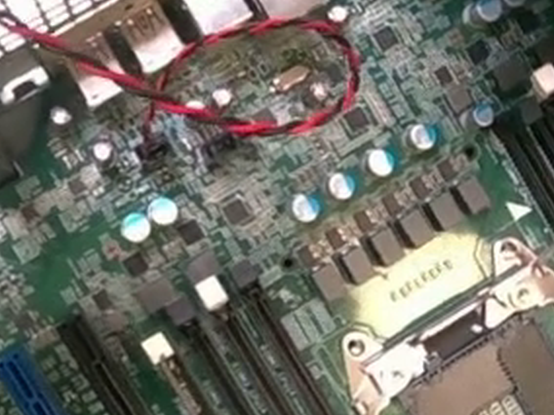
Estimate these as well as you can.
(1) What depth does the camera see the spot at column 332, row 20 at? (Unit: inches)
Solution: It's about 9.0 inches away.
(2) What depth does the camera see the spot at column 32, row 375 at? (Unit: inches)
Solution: It's about 8.3 inches away.
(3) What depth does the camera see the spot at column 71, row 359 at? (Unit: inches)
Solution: It's about 8.8 inches away.
